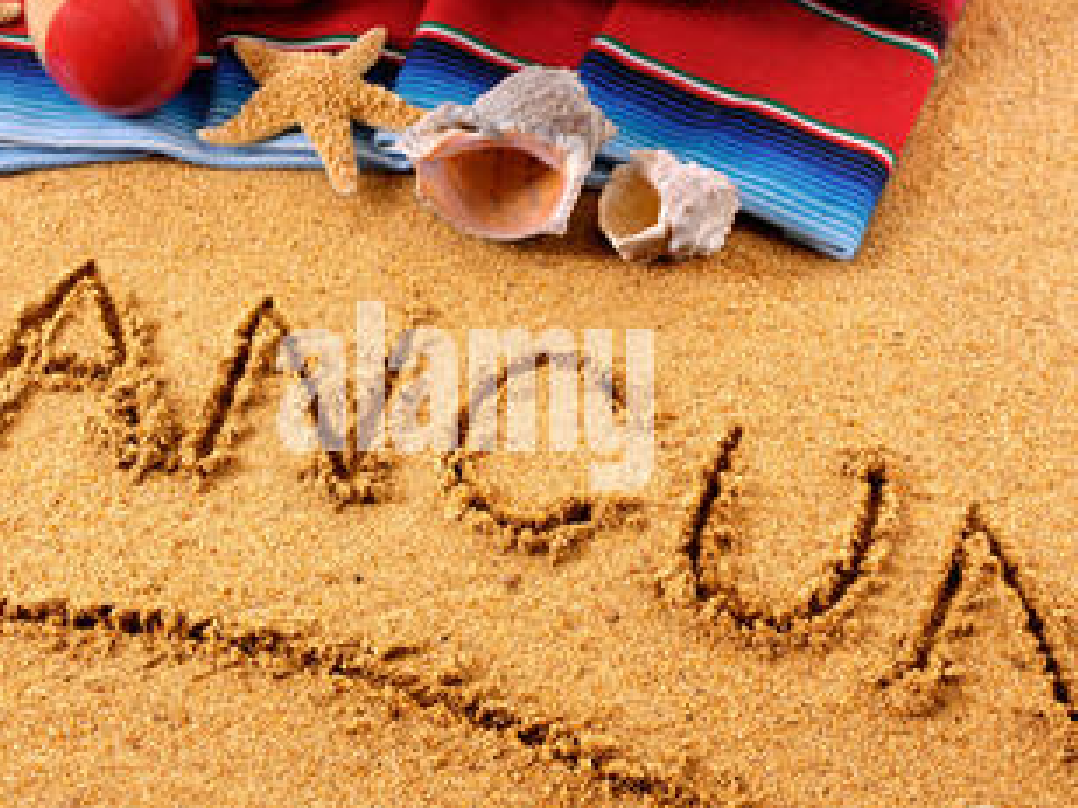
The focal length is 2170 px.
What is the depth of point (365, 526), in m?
0.79
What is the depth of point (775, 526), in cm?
78.7
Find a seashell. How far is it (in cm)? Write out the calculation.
Location: (509, 155)
Opposite edges: (418, 194), (603, 117)
Size in pixels = sqrt((603 - 418)**2 + (194 - 117)**2) = 200 px
True size ~ 7.8 cm
Depth = focal length * true size / size in pixels = 2170 * 7.8 / 200 = 84.6 cm
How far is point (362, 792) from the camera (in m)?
0.73
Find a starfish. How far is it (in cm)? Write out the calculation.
Location: (316, 103)
Opposite edges: (204, 131), (421, 113)
Size in pixels = sqrt((421 - 204)**2 + (131 - 113)**2) = 218 px
True size ~ 8.8 cm
Depth = focal length * true size / size in pixels = 2170 * 8.8 / 218 = 87.6 cm
